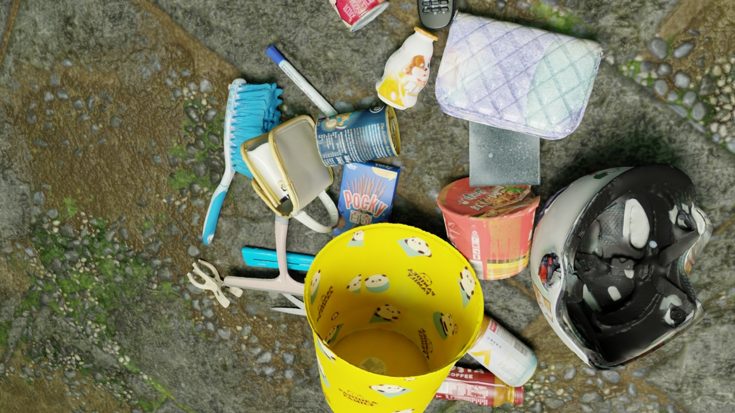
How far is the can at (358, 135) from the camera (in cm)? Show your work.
Edge pixels: (317, 144), (399, 128)
Real size ≈ 12.2 cm
Size in pixels = √((399 - 317)² + (144 - 128)²) = 84 px
Focal length ≈ 530 px
Distance = focal length · real size / size in pixels = 530 · 12.2 / 84 = 77.0 cm
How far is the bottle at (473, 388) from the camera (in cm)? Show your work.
Edge pixels: (443, 381), (524, 393)
Real size ≈ 13.6 cm
Size in pixels = √((524 - 443)² + (393 - 381)²) = 82 px
Distance = focal length · real size / size in pixels = 530 · 13.6 / 82 = 87.9 cm
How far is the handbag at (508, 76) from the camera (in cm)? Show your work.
Edge pixels: (440, 60), (590, 95)
Real size ≈ 20.0 cm
Size in pixels = √((590 - 440)² + (95 - 60)²) = 154 px
Distance = focal length · real size / size in pixels = 530 · 20.0 / 154 = 68.8 cm
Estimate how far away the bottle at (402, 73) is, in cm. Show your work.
Edge pixels: (427, 30), (389, 105)
Real size ≈ 11.6 cm
Size in pixels = √((427 - 389)² + (105 - 30)²) = 84 px
Distance = focal length · real size / size in pixels = 530 · 11.6 / 84 = 73.2 cm
